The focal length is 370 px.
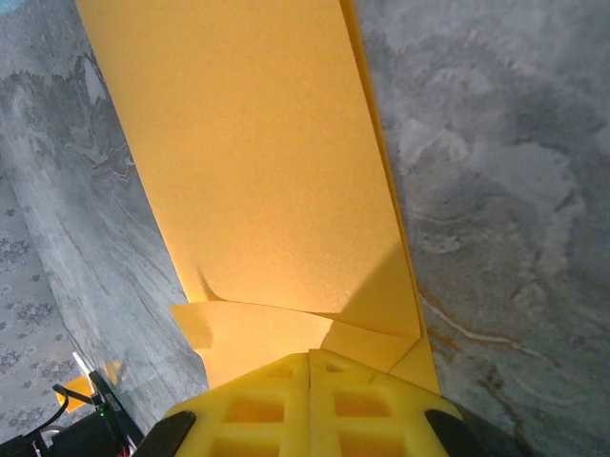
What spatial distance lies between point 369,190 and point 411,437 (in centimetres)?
4.0

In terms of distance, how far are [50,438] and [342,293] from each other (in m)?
0.470

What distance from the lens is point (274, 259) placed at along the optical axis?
0.094 metres

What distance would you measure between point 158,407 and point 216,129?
0.242 metres

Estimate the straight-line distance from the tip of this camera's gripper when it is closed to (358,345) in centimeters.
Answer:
2.0

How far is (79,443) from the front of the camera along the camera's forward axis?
389 millimetres

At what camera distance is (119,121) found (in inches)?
5.65

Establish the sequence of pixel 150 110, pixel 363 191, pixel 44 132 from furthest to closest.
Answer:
pixel 44 132 → pixel 150 110 → pixel 363 191

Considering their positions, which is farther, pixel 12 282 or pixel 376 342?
pixel 12 282

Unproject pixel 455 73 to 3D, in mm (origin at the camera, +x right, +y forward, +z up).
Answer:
(20, 49, 20)

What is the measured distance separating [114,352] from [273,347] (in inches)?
11.18

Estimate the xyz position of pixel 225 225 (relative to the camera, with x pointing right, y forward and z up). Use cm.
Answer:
(-2.3, 10.7, 0.1)

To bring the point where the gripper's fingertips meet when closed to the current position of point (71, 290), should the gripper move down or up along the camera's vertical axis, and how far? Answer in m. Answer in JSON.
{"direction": "down", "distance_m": 0.035}

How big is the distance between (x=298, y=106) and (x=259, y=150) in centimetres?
1.7

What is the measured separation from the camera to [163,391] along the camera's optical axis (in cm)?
23.6

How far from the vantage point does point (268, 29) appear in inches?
2.76

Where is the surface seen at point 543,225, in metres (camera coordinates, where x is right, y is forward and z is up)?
(0.030, 0.047, 0.000)

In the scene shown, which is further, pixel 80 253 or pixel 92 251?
pixel 80 253

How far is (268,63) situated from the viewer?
73 millimetres

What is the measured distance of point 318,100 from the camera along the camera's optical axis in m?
0.067

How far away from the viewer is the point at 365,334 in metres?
0.077

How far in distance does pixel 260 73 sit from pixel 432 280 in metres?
0.052

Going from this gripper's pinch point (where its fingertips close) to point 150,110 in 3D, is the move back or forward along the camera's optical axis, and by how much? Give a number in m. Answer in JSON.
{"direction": "forward", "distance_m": 0.026}

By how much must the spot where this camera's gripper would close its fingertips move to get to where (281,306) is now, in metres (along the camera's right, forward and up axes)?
(-0.008, 0.005, 0.015)

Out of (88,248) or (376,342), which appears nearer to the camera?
(376,342)

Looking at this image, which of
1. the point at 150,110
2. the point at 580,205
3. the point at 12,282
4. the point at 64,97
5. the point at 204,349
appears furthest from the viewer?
the point at 12,282

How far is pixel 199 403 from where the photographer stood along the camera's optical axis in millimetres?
66
